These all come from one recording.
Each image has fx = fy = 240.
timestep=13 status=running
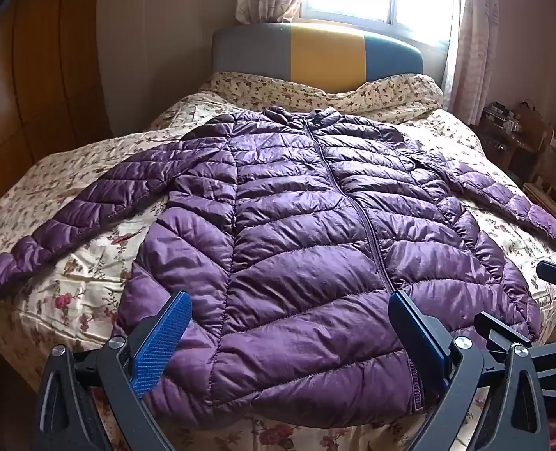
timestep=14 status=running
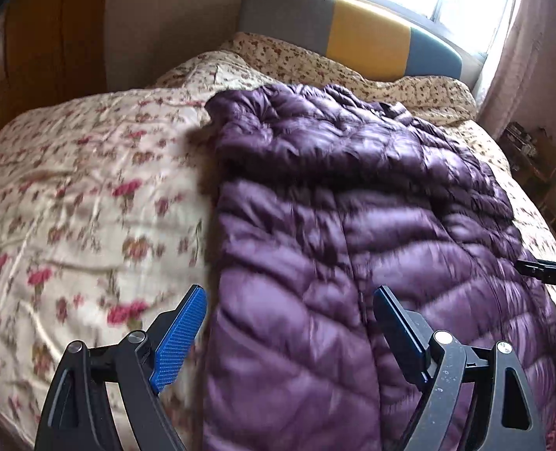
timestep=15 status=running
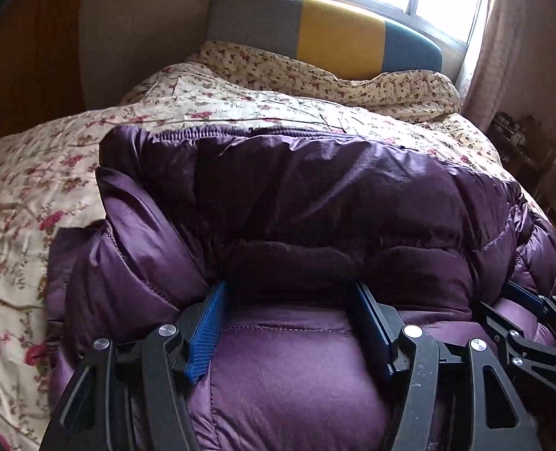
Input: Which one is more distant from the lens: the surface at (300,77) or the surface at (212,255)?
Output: the surface at (300,77)
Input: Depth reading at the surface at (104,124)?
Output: 25.8 centimetres
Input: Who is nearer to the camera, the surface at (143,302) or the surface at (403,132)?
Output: the surface at (143,302)
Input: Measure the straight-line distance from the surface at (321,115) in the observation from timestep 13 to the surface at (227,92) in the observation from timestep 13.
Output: 67.9 centimetres
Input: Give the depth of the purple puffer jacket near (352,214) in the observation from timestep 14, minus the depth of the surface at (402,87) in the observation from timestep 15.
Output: -63.8 centimetres
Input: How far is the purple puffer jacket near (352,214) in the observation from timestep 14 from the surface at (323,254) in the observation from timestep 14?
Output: 5.1 centimetres
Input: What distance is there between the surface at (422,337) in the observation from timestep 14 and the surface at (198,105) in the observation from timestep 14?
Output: 37.3 centimetres
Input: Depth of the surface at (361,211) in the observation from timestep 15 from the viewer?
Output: 10.3 centimetres
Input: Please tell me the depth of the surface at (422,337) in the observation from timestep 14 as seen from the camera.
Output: 6.7 centimetres
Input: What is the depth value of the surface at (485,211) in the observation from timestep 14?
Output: 24.5 centimetres
